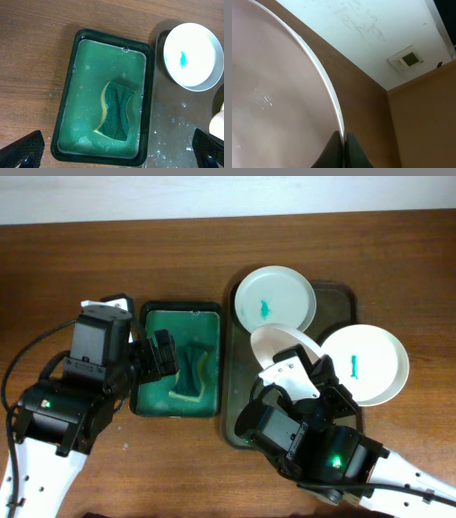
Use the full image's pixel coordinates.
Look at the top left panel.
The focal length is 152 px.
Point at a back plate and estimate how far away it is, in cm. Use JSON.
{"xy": [193, 56], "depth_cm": 43.9}
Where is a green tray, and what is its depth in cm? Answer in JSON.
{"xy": [70, 75], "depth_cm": 33.5}
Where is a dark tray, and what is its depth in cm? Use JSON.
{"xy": [165, 126], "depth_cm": 37.1}
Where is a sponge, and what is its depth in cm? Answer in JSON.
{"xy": [116, 112], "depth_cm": 32.7}
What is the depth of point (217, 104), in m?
0.423
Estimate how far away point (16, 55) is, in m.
0.326
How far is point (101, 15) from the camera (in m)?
0.399
